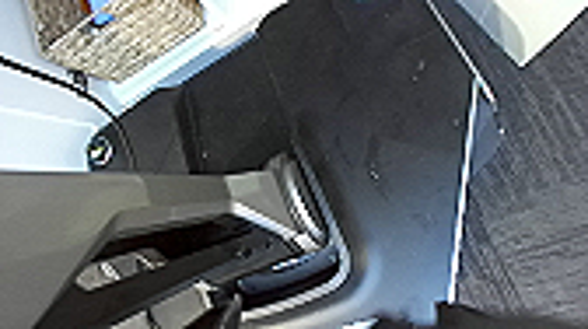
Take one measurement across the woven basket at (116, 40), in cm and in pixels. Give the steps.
Physical size ≈ 31.3 cm
Edges: (40, 40), (180, 40)
Size in the image = 180 - 40 = 140 px
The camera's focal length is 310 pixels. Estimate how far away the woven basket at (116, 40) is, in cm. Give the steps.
Distance from the camera = focal length · physical size / size in the image = 310 · 31.3 / 140 = 69.3 cm
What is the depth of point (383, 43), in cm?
41.1
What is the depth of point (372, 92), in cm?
40.6
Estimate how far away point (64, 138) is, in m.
0.659
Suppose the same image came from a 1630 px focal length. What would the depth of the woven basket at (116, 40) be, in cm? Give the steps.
Distance from the camera = focal length · physical size / size in the image = 1630 · 31.3 / 140 = 364.4 cm
